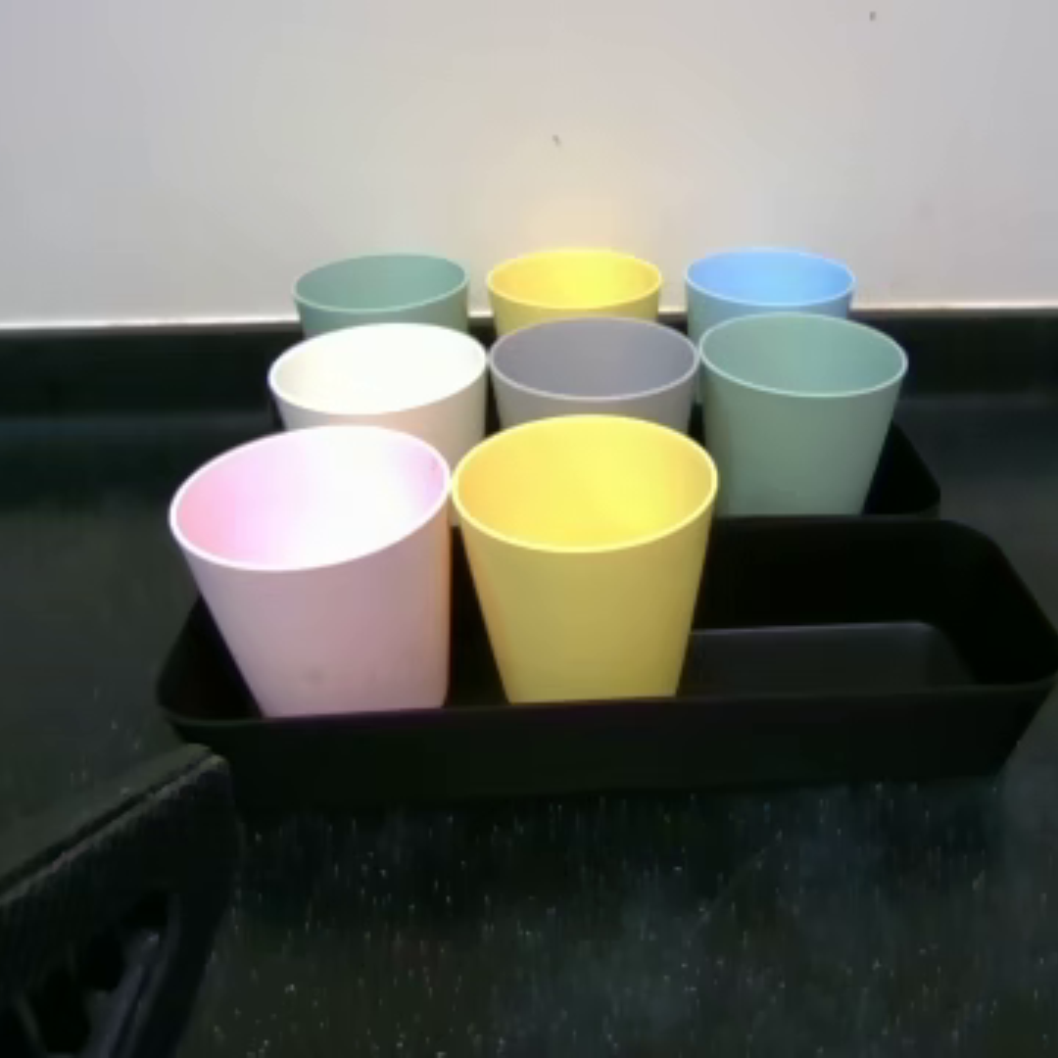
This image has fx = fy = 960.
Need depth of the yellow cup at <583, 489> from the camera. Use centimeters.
about 31.1 cm
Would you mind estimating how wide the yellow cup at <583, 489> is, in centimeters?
about 6.3 cm
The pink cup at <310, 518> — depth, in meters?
about 0.296 m
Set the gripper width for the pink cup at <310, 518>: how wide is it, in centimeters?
about 6.6 cm
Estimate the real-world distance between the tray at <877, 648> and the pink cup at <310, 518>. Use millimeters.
about 199 mm
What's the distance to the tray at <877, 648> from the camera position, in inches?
about 13.5 in
